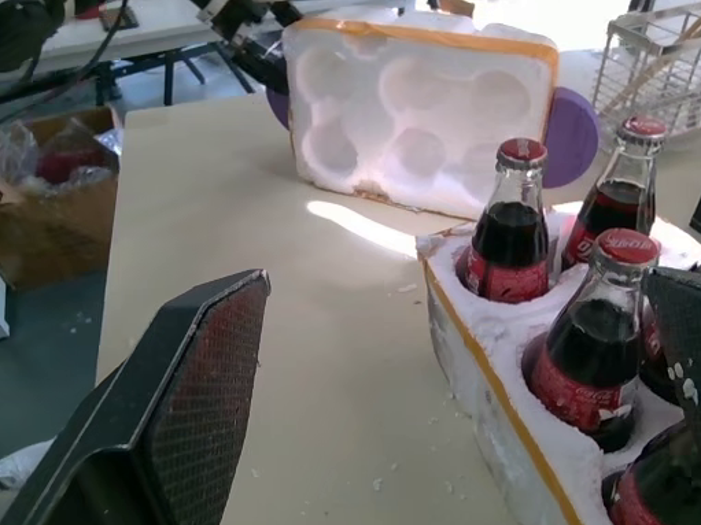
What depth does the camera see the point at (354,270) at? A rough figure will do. 51 cm
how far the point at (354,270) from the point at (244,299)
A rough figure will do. 42 cm
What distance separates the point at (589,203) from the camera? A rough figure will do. 34 cm
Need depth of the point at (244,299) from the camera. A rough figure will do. 9 cm
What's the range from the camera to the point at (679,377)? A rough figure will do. 9 cm
